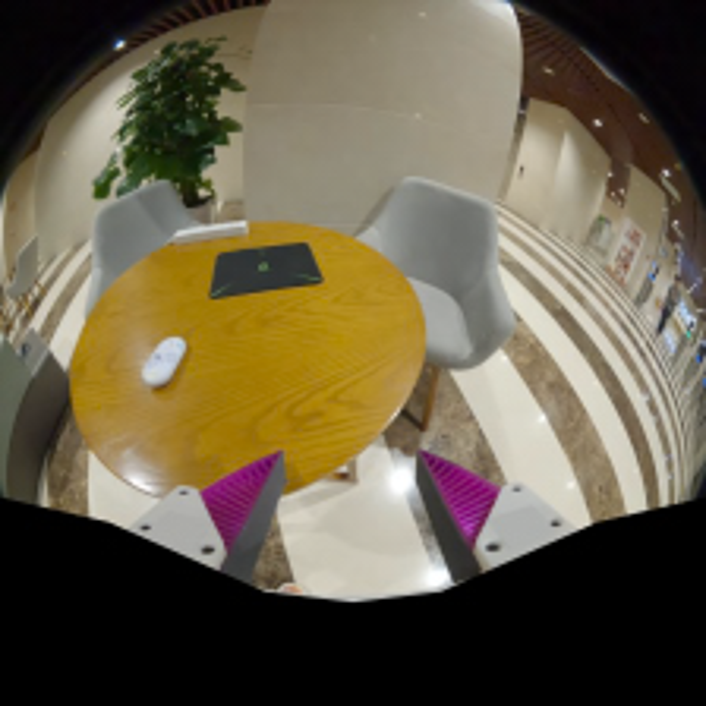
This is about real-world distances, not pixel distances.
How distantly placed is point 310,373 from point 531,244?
5.441 metres

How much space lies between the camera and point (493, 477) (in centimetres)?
116.7

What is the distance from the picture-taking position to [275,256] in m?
0.632

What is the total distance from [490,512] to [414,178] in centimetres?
134.0

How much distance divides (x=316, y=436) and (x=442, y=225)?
3.684 ft

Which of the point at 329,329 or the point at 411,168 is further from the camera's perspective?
the point at 411,168

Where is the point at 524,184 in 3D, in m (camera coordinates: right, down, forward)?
(4.453, -4.358, 5.072)

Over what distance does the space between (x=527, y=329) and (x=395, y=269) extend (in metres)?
2.080

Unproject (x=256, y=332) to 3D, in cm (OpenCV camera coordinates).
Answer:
(-16.8, -3.4, 46.0)

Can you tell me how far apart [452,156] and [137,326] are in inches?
60.25

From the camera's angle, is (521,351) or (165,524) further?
(521,351)

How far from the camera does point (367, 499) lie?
3.375ft

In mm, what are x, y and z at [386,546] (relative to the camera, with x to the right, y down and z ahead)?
(130, 776, 891)

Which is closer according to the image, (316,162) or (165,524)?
(165,524)

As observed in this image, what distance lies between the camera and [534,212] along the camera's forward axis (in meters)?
5.334

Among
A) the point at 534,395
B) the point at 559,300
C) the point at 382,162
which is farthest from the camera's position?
the point at 559,300

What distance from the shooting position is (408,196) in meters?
1.101

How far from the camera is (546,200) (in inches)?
189.84

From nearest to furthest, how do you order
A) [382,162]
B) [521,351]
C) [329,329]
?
[329,329], [382,162], [521,351]

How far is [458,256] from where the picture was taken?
1.151 meters

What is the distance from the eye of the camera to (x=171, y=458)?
0.287 m

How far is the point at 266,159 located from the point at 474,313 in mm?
1101

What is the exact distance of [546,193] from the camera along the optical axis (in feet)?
15.467
